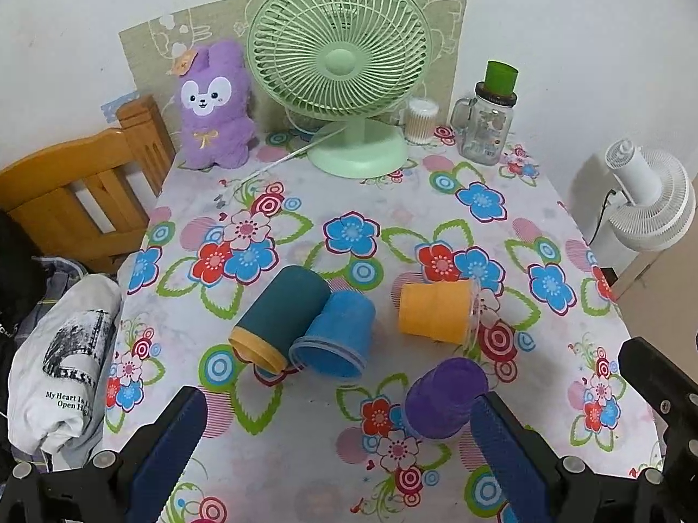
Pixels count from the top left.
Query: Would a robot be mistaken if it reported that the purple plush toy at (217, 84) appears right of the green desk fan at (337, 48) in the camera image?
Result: yes
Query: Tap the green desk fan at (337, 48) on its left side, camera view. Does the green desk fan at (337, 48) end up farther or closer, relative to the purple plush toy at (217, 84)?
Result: farther
